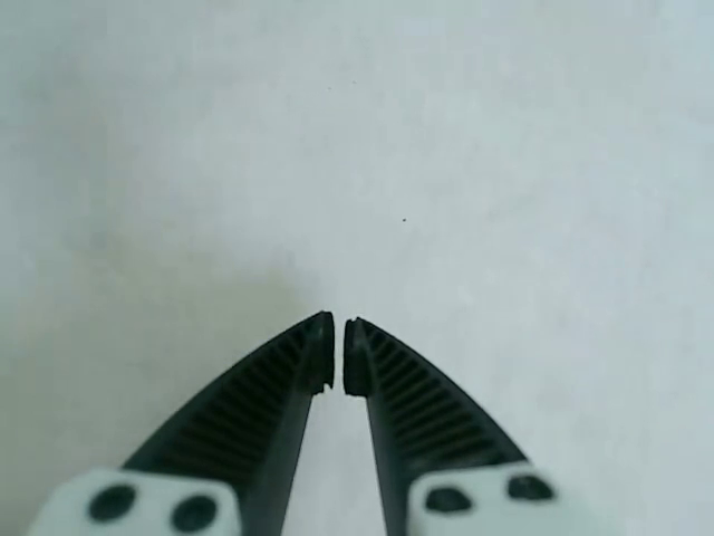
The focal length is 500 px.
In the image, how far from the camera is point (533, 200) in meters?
0.164

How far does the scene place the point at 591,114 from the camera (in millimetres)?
169

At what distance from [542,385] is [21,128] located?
0.183 metres

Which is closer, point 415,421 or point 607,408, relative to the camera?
point 415,421

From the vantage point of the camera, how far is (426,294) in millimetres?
158

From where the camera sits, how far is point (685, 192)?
167 millimetres

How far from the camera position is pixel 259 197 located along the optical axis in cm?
16.0

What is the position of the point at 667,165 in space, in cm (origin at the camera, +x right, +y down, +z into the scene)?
(9.9, -3.4, 16.7)

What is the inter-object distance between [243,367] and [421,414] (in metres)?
0.039

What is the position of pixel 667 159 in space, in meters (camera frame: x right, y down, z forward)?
(0.100, -0.036, 0.167)

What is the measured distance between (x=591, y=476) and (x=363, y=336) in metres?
0.088

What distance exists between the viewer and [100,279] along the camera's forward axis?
154 mm

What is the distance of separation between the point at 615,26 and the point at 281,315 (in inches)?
5.96

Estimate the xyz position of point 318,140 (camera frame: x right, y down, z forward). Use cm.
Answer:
(-1.6, -4.2, 16.4)

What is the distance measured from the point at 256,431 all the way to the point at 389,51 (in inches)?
5.19

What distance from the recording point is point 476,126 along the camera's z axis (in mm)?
167

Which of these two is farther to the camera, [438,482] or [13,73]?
[13,73]

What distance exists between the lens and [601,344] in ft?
0.517

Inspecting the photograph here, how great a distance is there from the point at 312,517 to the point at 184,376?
56 mm

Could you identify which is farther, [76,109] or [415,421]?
[76,109]

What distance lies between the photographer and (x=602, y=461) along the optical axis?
15.2cm
